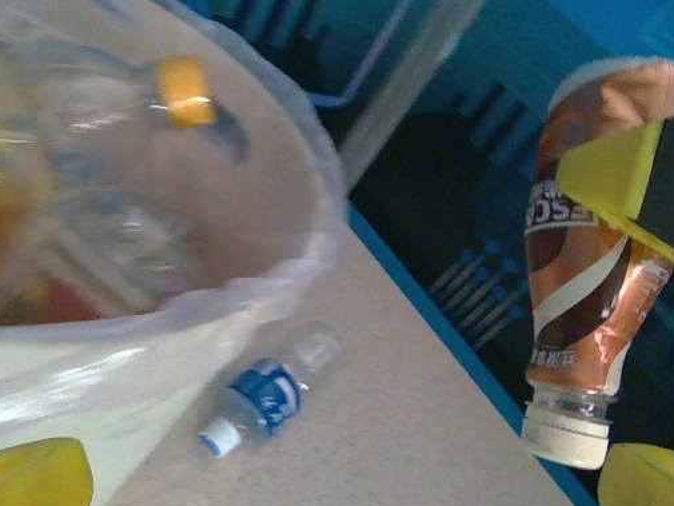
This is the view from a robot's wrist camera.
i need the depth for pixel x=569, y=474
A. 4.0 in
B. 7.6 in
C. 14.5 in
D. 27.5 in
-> D.
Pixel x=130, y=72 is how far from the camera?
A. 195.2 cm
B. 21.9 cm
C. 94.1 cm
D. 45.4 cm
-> B.
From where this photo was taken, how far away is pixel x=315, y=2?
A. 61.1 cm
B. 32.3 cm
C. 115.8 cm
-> A.
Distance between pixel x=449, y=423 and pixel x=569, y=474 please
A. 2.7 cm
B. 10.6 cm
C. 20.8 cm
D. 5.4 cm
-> C.
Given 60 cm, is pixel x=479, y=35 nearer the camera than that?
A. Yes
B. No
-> B.
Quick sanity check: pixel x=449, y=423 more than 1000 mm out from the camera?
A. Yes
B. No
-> B.
